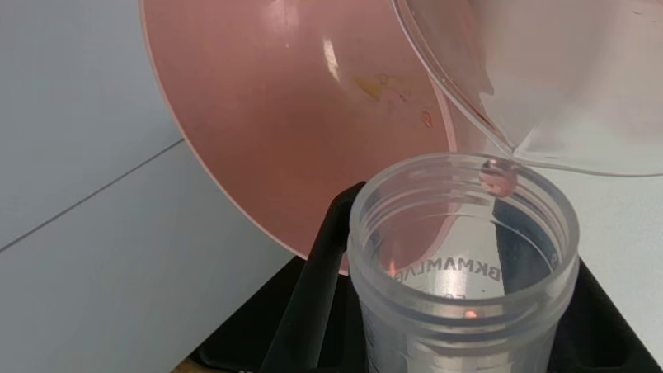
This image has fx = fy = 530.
* **more remote of the surface at (72, 120) and the surface at (484, 371):** surface at (72, 120)
* **camera-to-surface at (49, 71) distance (centimetres):** 29
* **closest between the surface at (92, 216) and the surface at (257, 327):** surface at (92, 216)
* **camera range to the surface at (583, 161) (centimetres):** 10
* **estimated depth of the surface at (617, 326) (centimetres):** 8
